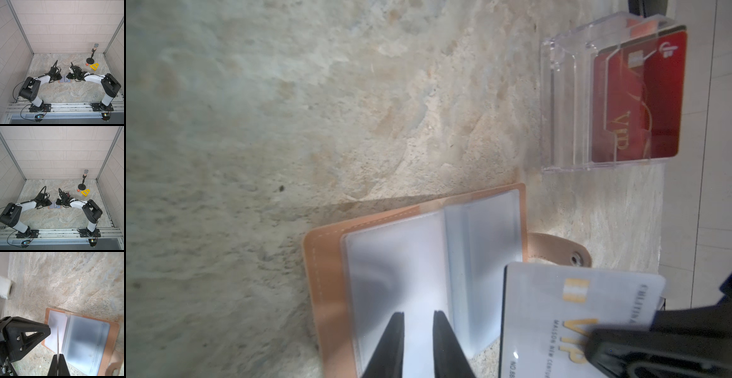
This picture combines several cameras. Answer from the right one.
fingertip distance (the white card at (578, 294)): 8.3 cm.
